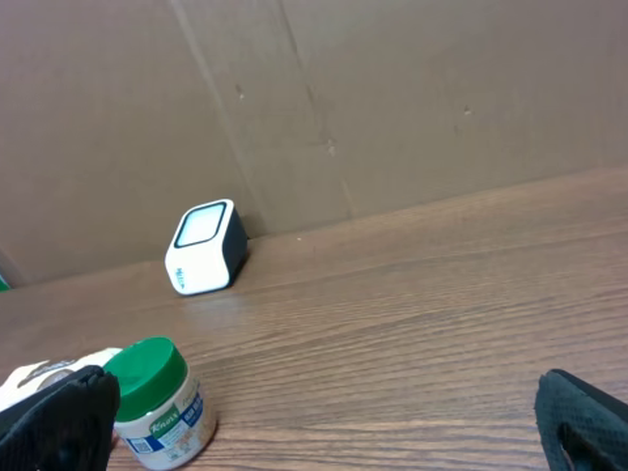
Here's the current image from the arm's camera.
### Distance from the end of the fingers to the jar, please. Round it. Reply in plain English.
The gap is 0.26 m.

